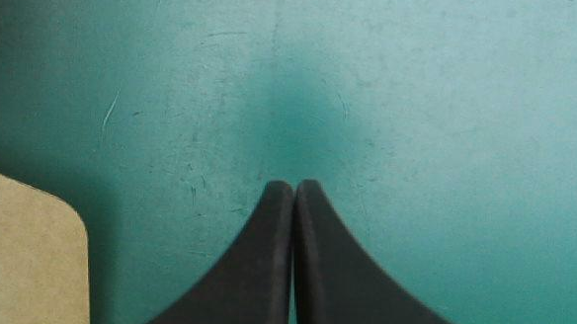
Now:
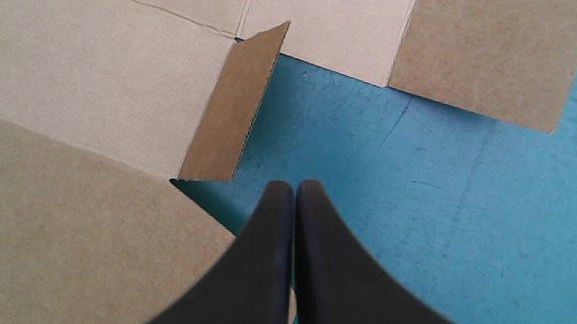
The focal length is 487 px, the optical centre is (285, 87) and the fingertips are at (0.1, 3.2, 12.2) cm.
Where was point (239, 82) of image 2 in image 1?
out of view
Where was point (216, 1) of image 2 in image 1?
out of view
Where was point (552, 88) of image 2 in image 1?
out of view
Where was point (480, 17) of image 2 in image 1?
out of view
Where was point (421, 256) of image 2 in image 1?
[244, 123]
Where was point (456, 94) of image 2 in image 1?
out of view
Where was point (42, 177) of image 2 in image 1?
out of view
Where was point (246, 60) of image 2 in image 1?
out of view
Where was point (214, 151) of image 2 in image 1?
out of view
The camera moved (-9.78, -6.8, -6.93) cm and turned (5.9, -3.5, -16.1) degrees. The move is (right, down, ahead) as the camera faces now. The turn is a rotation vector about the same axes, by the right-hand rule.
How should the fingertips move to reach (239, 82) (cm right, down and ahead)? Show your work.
Match in image 1: out of view, so can't triangulate
Depth ≈ 27.5 cm
Right of the camera = (x − centre x) × depth ÷ focal length = (239 − 285) × 27.5 ÷ 487 = -2.6 cm
Down from the camera = (y − centre y) × depth ÷ focal length = (82 − 87) × 27.5 ÷ 487 = -0.3 cm
Offset = (right, down, depth) − fingertips = (-2.6, -0.3, 27.5) − (0.1, 3.2, 12.2) = (-2.7, -3.5, 15.3) cm
Would the fingertips close on that exact spot? no
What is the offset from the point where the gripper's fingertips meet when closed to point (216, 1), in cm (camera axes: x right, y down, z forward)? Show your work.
Match in image 1: out of view, so can't triangulate
Depth ≈ 32.4 cm
Right of the camera = (x − centre x) × depth ÷ focal length = (216 − 285) × 32.4 ÷ 487 = -4.6 cm
Down from the camera = (y − centre y) × depth ÷ focal length = (1 − 87) × 32.4 ÷ 487 = -5.7 cm
Offset = (right, down, depth) − fingertips = (-4.6, -5.7, 32.4) − (0.1, 3.2, 12.2) = (-4.7, -8.9, 20.2) cm
Would the fingertips close on that exact spot? no
